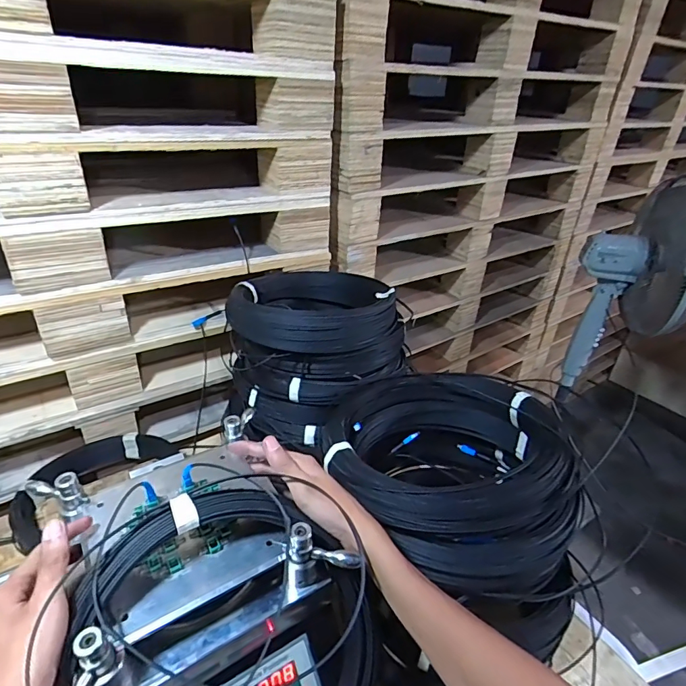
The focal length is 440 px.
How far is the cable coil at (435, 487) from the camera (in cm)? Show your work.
Opposite edges: (323, 467), (580, 467)
Physical size ≈ 34.2 cm
Apparent size = 580 − 323 = 257 px
Depth = focal length × physical size / apparent size = 440 × 34.2 / 257 = 58.6 cm
